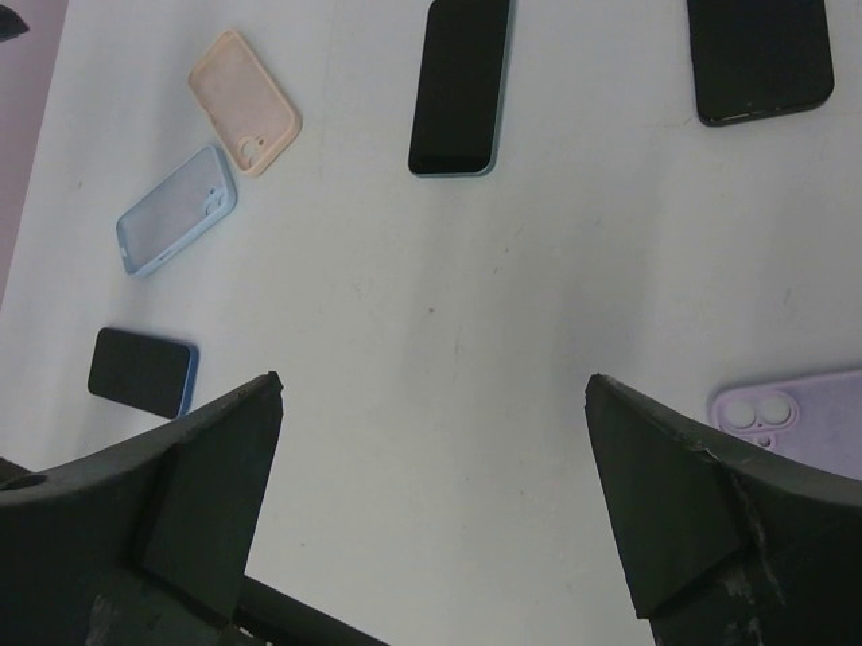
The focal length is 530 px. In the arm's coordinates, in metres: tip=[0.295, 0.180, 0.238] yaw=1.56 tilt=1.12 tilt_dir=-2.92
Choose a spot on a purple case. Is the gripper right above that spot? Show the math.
Purple case: at (806, 420)
Going straight down, the gripper lands at: (581, 405)
Gap right in the image ≈ 0.124 m
Gap up in the image ≈ -0.012 m
Image right, in the arm's axes = (cos(yaw), sin(yaw)) = (cos(1.56), sin(1.56)) = (0.011, 1.000)
Image up, in the arm's axes = (-sin(yaw), cos(yaw)) = (-1.000, 0.011)
Move = gap right × image right + gap up × image up = 0.124 × (0.011, 1.000) + (-0.012) × (-1.000, 0.011) = (0.013, 0.124) m
Goal = tip + move = (0.295, 0.180) + (0.013, 0.124) = (0.308, 0.304) m
Length of the move = √(0.013² + 0.124²) = 0.125 m
Lined up (within 0.02 m)? 0.125 ≥ 0.02, so no
